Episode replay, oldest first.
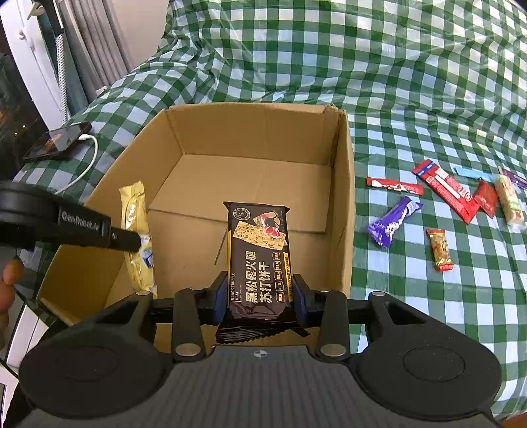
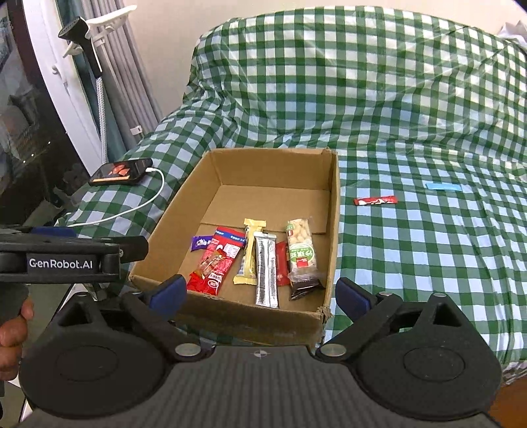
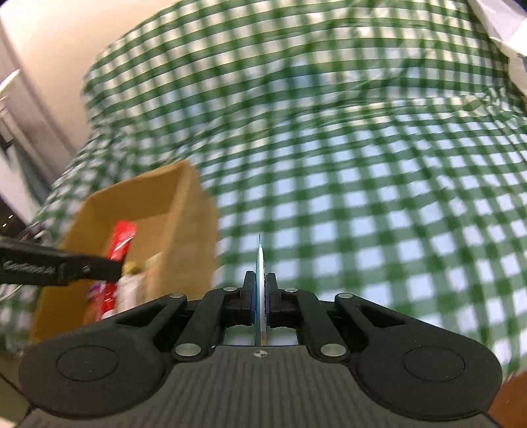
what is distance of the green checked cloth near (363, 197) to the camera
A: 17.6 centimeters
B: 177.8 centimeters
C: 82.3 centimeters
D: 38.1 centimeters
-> D
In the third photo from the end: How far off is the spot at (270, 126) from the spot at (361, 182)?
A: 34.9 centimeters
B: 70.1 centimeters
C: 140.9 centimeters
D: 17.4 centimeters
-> D
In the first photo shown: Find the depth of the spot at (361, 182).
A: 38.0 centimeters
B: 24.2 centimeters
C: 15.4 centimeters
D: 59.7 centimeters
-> A
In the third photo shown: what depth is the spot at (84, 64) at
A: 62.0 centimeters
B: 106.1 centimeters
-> A
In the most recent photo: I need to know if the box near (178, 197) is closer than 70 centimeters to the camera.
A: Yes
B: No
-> A
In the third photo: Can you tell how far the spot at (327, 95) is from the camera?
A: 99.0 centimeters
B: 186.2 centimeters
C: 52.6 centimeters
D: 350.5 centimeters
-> C
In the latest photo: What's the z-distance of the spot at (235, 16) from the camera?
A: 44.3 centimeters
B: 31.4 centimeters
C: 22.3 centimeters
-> A
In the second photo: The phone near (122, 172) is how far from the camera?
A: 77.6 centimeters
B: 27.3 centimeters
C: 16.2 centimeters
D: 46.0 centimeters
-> D
